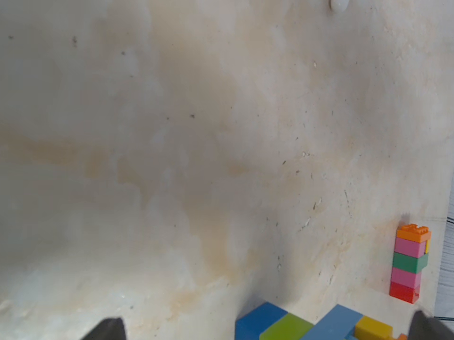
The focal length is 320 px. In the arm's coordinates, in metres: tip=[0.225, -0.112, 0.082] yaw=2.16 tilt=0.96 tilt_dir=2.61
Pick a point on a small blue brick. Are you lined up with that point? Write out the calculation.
Small blue brick: pixel (266, 314)
Where the gripper would land if lowered vertically: (134, 261)
Offset right in the picture ≈ 0.083 m
Offset up in the picture ≈ -0.060 m
Picture right, in the arm's axes = (cos(yaw), sin(yaw)) = (cos(2.16), sin(2.16)) = (-0.556, 0.831)
Picture up, in the arm's axes = (-sin(yaw), cos(yaw)) = (-0.831, -0.556)
Move = offset right * picture right + offset up * picture up = 0.083 * (-0.556, 0.831) + (-0.060) * (-0.831, -0.556) = (0.004, 0.102) m
Goal = tip + move = (0.225, -0.112) + (0.004, 0.102) = (0.229, -0.010) m
Length of the move = sqrt(0.004^2 + 0.102^2) = 0.102 m
Lined up (within 0.02 m)? 0.102 >= 0.02, so no
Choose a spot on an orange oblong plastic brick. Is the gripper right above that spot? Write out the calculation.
Orange oblong plastic brick: pixel (411, 232)
Where the gripper would land if lowered vertically: (134, 261)
Offset right in the picture ≈ 0.385 m
Offset up in the picture ≈ -0.091 m, after correcting for the viewing angle (in raw pixels, the point is above the landing spot)
Picture right, in the arm's axes = (cos(yaw), sin(yaw)) = (cos(2.16), sin(2.16)) = (-0.556, 0.831)
Picture up, in the arm's axes = (-sin(yaw), cos(yaw)) = (-0.831, -0.556)
Move = offset right * picture right + offset up * picture up = 0.385 * (-0.556, 0.831) + (-0.091) * (-0.831, -0.556) = (-0.138, 0.371) m
Goal = tip + move = (0.225, -0.112) + (-0.138, 0.371) = (0.087, 0.259) m
Length of the move = sqrt((-0.138)^2 + 0.371^2) = 0.396 m
Lined up (within 0.02 m)? 0.396 >= 0.02, so no
